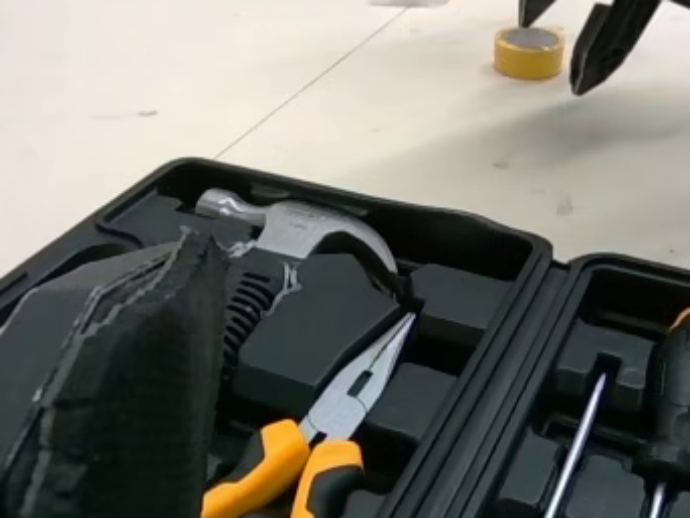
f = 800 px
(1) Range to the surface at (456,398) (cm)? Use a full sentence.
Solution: The estimated depth of the surface at (456,398) from the camera is 25.5 cm.
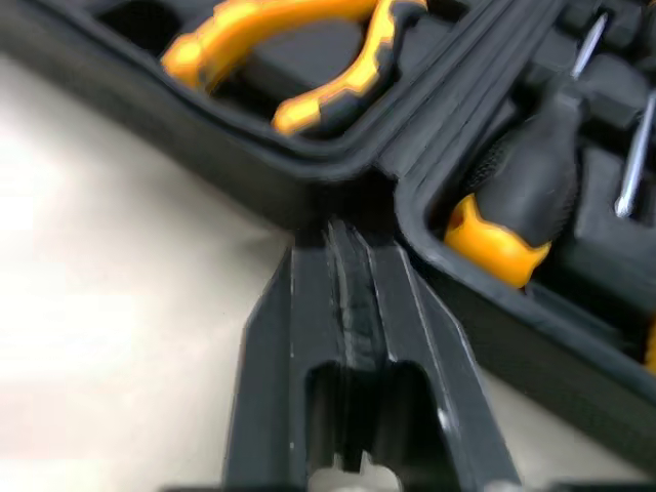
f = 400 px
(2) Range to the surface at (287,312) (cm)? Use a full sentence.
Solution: The estimated depth of the surface at (287,312) from the camera is 6.2 cm.
